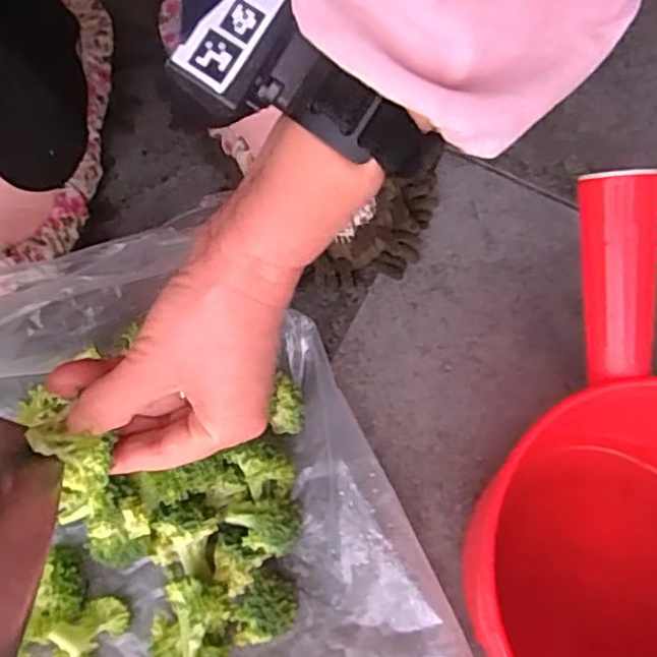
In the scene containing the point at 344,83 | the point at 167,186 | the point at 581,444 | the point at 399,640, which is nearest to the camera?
the point at 344,83

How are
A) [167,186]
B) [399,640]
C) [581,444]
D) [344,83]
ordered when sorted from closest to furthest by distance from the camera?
[344,83], [399,640], [581,444], [167,186]

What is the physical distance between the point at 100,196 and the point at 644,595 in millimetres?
418

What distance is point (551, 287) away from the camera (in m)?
0.46

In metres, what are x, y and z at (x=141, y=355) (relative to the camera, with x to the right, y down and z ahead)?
(-0.075, 0.011, 0.271)

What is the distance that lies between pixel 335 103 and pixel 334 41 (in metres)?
0.02

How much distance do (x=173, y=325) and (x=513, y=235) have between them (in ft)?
0.93

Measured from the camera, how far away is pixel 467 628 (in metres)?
0.37

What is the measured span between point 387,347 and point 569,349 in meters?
0.12

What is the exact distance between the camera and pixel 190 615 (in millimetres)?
338

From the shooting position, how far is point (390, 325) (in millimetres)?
440

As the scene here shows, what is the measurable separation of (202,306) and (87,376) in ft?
0.26

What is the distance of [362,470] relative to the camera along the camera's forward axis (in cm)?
38.5

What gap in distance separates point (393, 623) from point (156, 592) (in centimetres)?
13.1

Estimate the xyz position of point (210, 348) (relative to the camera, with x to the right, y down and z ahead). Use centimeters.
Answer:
(-4.7, 0.8, 26.7)

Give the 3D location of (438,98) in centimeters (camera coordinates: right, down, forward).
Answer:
(3.7, -7.8, 22.9)

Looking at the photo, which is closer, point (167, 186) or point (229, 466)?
point (229, 466)

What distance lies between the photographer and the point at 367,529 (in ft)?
1.23

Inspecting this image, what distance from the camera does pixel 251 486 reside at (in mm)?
385

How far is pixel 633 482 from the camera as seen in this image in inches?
15.82

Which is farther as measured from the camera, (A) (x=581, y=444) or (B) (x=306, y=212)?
(A) (x=581, y=444)

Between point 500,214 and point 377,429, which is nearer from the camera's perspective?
point 377,429

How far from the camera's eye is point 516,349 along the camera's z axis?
1.435ft
